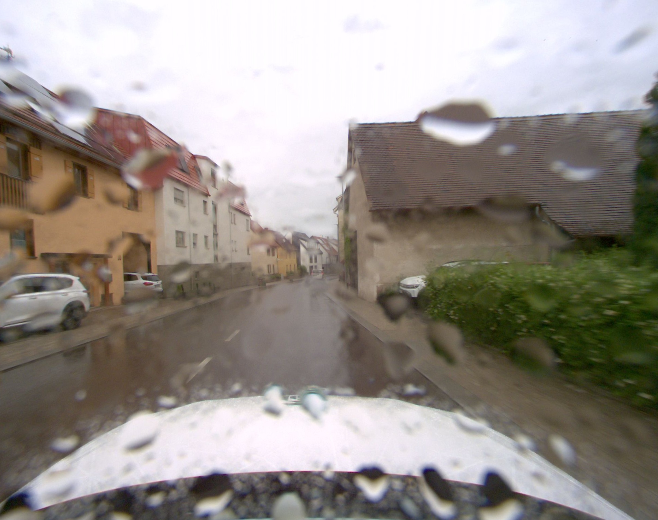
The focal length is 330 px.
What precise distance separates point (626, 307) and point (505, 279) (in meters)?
1.80

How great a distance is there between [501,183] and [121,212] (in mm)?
18414

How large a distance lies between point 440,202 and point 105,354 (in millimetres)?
16586

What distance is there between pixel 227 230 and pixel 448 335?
2773 cm

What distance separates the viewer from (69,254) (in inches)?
477

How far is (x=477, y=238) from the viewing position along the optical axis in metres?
15.3

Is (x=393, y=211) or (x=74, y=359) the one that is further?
(x=393, y=211)

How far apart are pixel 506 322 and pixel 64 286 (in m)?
11.1

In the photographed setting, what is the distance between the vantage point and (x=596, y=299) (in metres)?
3.88

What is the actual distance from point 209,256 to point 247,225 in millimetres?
12671

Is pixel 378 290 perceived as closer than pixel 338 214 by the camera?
Yes

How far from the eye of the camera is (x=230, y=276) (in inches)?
1265

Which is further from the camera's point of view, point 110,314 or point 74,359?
point 110,314

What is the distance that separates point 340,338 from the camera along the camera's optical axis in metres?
7.61

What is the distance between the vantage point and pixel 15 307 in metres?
7.15

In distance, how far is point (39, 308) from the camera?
785 centimetres

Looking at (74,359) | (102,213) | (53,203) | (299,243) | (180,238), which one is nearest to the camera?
(74,359)

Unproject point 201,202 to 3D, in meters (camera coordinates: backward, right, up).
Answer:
(-25.72, -10.30, 4.54)

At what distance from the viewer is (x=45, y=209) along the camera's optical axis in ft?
37.8

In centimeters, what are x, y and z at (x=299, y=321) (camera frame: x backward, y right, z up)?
(-1028, -98, -191)

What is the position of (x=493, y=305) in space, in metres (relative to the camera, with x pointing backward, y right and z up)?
(-5.62, 2.58, -0.73)

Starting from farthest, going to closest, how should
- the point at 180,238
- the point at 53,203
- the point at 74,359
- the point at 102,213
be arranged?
the point at 180,238, the point at 102,213, the point at 53,203, the point at 74,359

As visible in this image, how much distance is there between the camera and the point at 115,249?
1566 centimetres
